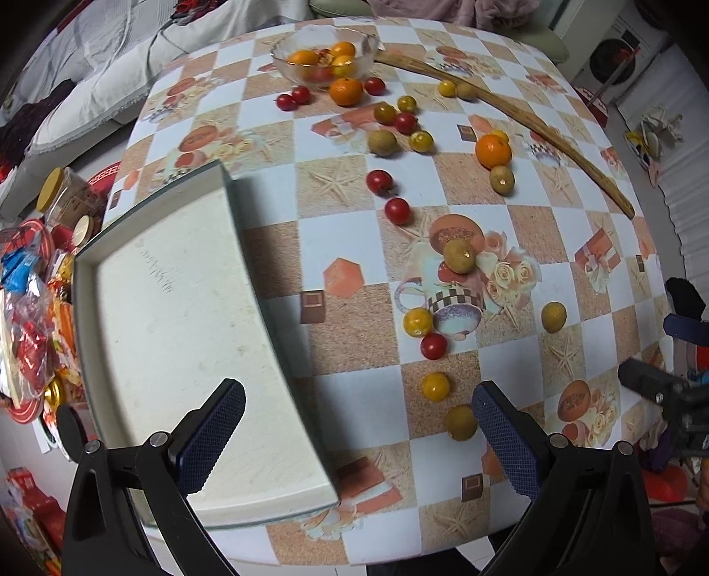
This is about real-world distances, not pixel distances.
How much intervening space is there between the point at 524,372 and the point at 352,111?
1.017 feet

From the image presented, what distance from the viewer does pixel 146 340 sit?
0.638 feet

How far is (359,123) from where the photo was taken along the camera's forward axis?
0.240 metres

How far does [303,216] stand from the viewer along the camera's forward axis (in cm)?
22.1

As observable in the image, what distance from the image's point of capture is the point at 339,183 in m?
0.227

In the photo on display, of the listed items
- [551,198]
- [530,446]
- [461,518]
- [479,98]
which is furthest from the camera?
[479,98]

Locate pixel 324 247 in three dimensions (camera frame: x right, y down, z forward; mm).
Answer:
(-27, -44, 217)

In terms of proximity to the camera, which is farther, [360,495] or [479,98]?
[479,98]

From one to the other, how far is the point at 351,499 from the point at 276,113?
38.6 cm

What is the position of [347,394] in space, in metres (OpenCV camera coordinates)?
(-0.007, 0.070, 0.199)

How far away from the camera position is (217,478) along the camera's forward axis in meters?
0.178

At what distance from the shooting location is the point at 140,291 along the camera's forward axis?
20.2 cm

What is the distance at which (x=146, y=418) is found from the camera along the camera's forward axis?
0.599ft

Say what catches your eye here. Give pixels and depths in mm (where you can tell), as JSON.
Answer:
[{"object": "red tomatoes", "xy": [398, 211], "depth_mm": 206}, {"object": "tray", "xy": [133, 275], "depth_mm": 204}, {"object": "glass bowl", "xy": [326, 56]}, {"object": "oranges", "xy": [493, 151], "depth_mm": 210}]

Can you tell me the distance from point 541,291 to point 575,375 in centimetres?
9.5

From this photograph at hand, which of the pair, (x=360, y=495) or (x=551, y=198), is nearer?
(x=360, y=495)

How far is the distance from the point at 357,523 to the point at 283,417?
11.4cm

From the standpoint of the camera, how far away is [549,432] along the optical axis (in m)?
0.191
